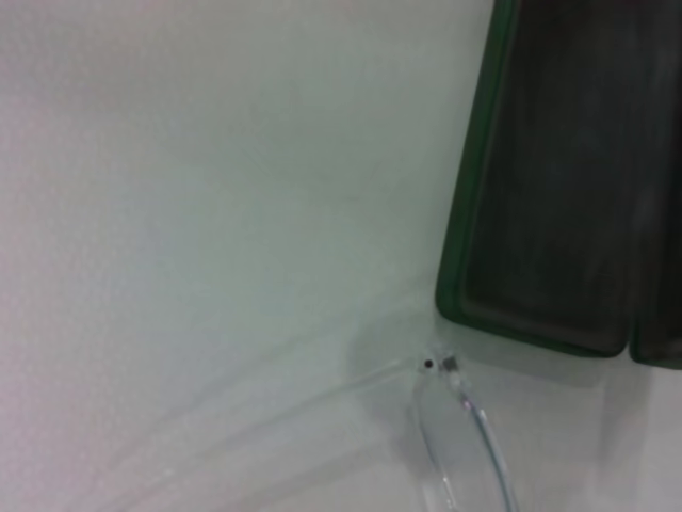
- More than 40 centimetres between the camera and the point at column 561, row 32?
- No
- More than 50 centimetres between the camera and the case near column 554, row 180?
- No
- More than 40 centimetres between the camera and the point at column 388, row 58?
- No
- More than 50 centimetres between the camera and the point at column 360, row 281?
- No
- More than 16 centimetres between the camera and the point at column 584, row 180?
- Yes
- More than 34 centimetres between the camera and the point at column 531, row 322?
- No
